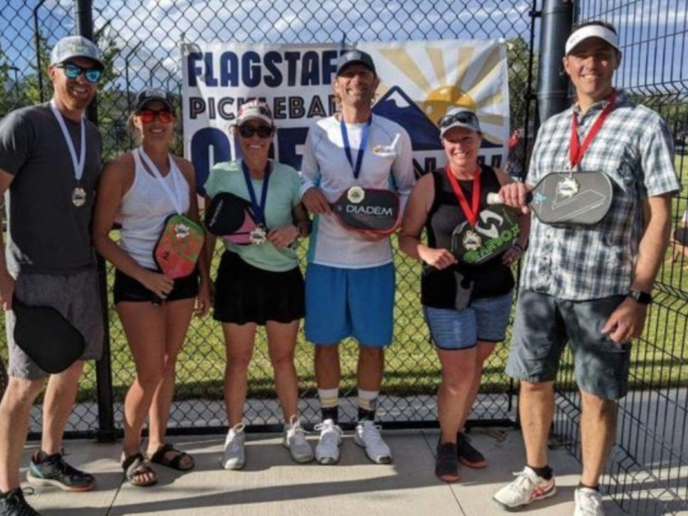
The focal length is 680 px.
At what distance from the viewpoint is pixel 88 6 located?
3399 millimetres

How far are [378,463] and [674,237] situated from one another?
1.89m

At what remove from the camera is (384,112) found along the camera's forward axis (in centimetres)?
382

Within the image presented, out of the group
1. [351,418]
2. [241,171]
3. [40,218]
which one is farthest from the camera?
[351,418]

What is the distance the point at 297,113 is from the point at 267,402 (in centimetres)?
193

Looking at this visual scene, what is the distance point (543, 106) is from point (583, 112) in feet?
2.34

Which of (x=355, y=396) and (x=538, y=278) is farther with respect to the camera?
(x=355, y=396)

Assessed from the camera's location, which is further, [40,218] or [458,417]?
[458,417]

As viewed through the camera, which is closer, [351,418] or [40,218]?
[40,218]

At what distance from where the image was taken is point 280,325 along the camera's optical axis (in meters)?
3.42

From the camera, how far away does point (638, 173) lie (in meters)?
2.77

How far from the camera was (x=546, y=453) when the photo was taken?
3528 mm

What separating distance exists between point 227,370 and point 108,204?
41.7 inches

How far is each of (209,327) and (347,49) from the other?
344 centimetres

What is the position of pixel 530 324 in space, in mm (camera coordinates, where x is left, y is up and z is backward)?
(-849, -301, -3100)

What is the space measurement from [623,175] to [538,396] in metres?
1.09

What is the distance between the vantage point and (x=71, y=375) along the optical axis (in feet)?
10.2

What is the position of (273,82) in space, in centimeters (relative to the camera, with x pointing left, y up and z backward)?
(39, 97, -373)

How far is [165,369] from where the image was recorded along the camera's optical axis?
3.37 m

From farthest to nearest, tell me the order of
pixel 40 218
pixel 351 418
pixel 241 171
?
pixel 351 418 → pixel 241 171 → pixel 40 218

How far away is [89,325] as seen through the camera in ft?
10.1

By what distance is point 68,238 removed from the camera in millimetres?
2878

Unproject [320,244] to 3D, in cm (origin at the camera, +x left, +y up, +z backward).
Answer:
(12, 7, -344)
